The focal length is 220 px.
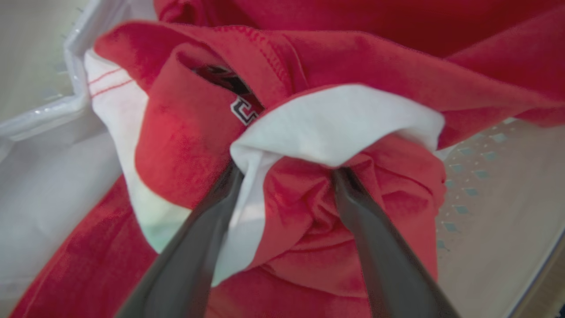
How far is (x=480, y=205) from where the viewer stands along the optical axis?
0.118 m

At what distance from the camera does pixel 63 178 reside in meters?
0.113

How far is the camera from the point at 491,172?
11.7cm

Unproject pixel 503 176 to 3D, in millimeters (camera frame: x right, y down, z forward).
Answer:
(121, 3, 112)

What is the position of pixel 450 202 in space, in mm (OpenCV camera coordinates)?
(103, 20, 129)

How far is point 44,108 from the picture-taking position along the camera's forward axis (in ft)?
0.315

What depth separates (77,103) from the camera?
0.103m

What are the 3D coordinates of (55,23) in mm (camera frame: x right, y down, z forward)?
(-211, -136, 181)

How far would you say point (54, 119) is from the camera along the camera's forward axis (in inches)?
3.96

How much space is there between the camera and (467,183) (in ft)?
0.408

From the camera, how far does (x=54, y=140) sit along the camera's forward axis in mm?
106

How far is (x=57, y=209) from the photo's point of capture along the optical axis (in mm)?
111
